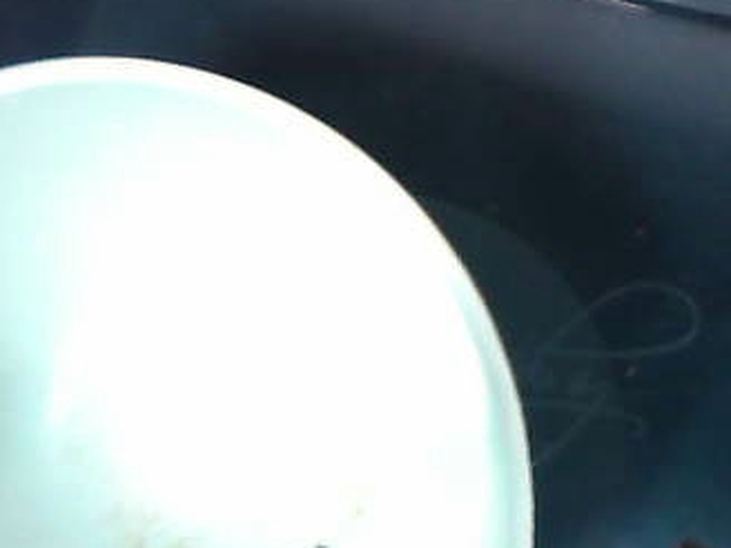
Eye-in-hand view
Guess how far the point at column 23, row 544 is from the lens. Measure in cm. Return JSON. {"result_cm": 18.4}
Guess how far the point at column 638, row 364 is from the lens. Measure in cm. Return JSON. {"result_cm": 16.7}
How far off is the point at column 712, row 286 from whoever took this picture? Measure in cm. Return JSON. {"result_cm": 16.5}
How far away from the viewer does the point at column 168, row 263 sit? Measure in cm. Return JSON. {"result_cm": 18.1}
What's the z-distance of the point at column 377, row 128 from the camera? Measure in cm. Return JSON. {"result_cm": 18.6}
